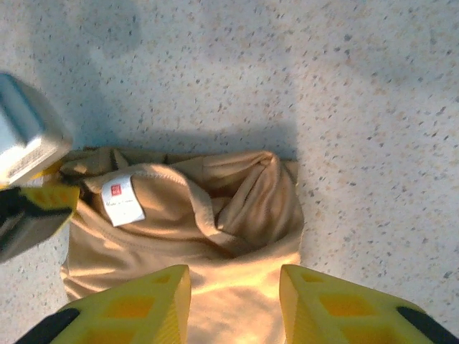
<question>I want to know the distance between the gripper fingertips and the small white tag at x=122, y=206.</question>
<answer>14.0 cm</answer>
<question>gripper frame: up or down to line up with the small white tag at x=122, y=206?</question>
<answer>down</answer>
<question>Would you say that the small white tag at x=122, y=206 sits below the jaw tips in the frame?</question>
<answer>no</answer>
